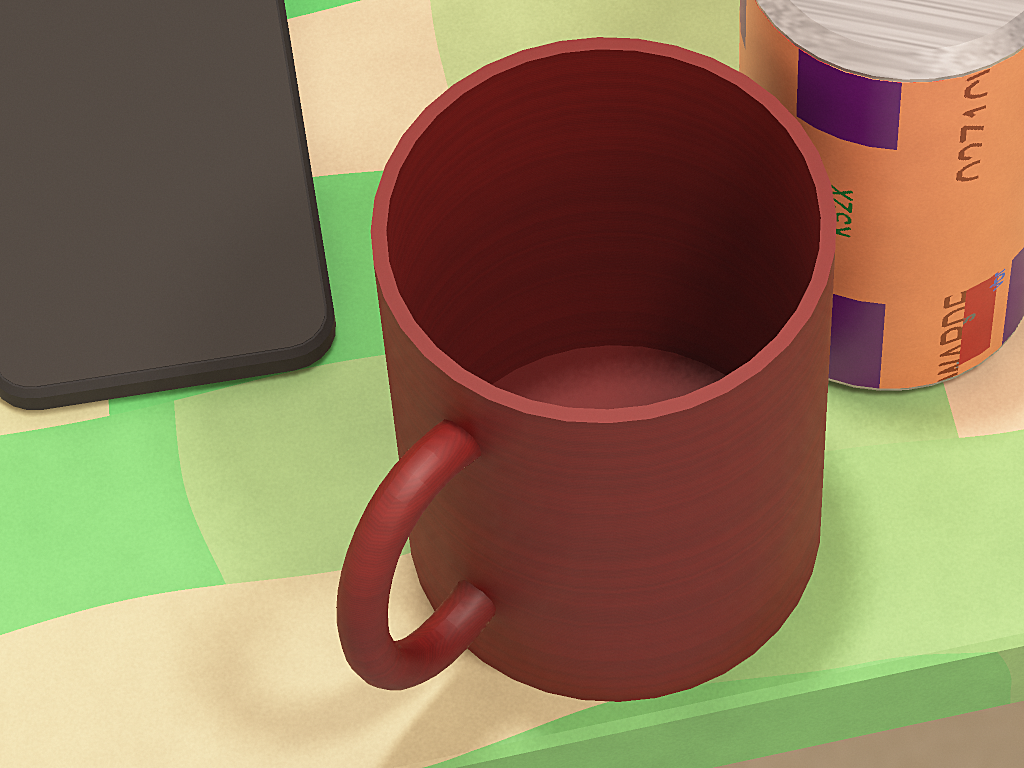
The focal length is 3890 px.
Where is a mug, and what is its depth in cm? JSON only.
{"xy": [597, 296], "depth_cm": 83.7}
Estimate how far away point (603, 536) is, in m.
0.753
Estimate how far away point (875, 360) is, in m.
0.835
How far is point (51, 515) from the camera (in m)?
0.842
